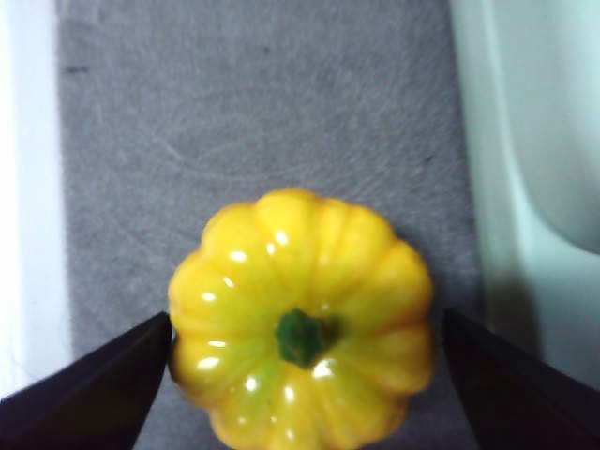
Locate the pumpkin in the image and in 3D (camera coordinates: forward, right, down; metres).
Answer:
(302,323), at (0.091, -0.001, 0.022)

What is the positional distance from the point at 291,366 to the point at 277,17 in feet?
0.450

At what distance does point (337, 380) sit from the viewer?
9.5 centimetres

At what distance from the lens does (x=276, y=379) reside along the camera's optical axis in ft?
0.314

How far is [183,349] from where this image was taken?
0.332 feet

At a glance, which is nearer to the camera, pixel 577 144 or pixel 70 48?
pixel 577 144

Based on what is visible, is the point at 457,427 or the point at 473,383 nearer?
the point at 473,383

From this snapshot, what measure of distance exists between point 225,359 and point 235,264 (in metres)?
0.022

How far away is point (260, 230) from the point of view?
0.335ft

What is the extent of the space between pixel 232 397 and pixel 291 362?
0.018 meters

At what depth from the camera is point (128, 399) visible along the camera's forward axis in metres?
0.098

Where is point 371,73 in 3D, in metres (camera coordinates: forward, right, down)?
(0.170, 0.026, -0.060)

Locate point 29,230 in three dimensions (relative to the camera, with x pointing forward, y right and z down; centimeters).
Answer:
(16.2, -10.6, 0.2)

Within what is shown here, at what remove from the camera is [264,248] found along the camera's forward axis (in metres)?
0.100

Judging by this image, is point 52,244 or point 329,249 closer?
point 329,249

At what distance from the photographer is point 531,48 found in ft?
0.342

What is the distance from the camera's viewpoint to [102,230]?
162 millimetres
